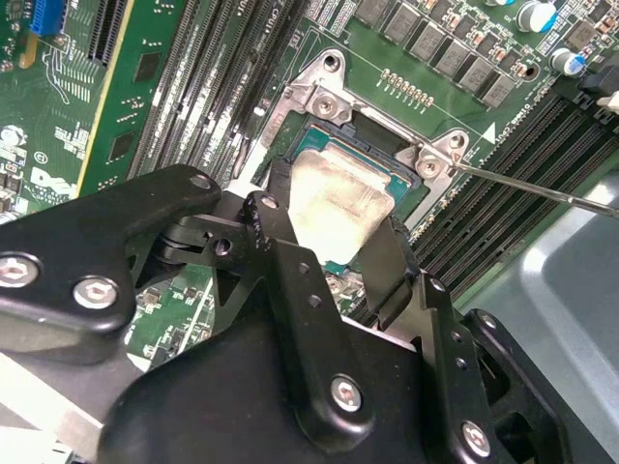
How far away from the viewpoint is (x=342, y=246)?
15.9 cm

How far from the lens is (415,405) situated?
3.00 inches

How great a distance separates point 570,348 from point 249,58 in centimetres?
15.6

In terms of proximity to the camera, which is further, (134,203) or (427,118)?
(427,118)

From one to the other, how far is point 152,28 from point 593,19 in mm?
137

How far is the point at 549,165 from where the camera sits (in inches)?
5.86

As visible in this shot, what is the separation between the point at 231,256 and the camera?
106 mm

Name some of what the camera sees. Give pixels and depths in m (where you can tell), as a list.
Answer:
- thin silver wire locking lever [542, 188]
- cpu [334, 193]: 0.145 m

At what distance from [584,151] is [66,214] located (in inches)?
6.68

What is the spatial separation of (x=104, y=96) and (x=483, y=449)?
0.121 metres

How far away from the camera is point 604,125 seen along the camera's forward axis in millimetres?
138

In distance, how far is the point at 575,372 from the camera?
0.135m

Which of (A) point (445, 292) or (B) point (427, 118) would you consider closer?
(A) point (445, 292)

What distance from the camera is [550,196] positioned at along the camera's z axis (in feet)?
0.346

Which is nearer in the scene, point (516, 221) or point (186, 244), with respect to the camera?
point (186, 244)

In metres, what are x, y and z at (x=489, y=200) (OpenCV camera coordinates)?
(0.075, -0.012, 0.158)

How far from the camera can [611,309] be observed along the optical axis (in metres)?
0.135

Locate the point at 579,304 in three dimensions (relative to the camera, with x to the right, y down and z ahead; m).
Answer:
(0.105, 0.029, 0.146)
